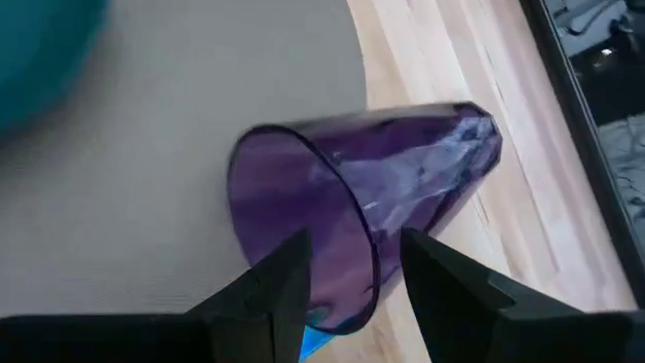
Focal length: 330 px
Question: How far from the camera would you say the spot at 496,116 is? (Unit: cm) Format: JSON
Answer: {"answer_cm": 33.2}

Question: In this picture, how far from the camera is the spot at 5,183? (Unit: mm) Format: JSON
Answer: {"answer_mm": 132}

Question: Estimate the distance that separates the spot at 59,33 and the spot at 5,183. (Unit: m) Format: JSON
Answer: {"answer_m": 0.067}

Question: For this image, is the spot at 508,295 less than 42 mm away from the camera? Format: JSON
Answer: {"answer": false}

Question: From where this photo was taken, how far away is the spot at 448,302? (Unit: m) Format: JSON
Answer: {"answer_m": 0.073}

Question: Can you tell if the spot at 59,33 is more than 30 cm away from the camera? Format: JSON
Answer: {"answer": false}

